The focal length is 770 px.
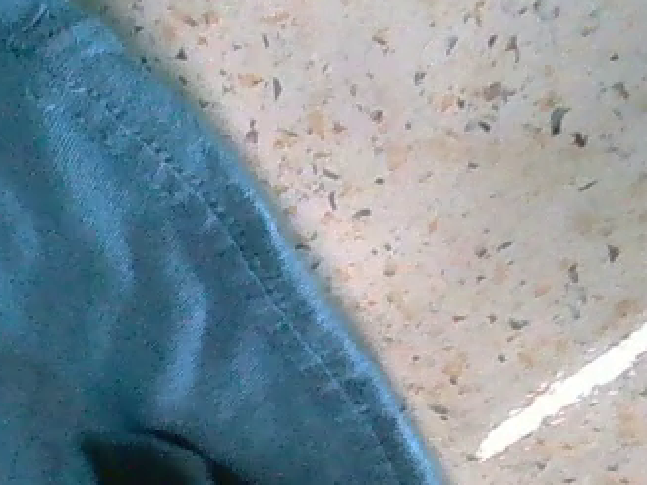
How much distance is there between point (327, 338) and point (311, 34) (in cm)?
5.5

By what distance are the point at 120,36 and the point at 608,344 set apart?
0.099 meters

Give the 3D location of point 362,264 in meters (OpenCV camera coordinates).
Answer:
(0.007, 0.004, 0.138)

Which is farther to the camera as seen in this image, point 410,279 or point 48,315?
point 48,315

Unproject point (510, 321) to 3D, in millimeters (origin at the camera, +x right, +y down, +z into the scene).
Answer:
(31, 13, 130)

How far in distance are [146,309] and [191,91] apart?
4.5 centimetres

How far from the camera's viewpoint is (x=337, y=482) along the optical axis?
0.152 metres

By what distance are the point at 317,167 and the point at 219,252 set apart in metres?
0.025

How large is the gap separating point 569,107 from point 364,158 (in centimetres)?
3.4

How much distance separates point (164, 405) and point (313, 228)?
0.177 ft

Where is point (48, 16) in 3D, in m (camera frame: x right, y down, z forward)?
(-0.047, -0.039, 0.131)

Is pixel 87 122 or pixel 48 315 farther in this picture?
pixel 48 315

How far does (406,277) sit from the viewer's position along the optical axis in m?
0.135

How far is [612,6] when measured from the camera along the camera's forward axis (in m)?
0.102

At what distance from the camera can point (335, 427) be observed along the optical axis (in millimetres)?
147

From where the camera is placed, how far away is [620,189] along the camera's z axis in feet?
0.368

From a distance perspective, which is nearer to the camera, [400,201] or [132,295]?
[400,201]

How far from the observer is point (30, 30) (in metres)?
0.130

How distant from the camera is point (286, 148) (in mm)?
134

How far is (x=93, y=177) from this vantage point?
0.466ft

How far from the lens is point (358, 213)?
0.437ft
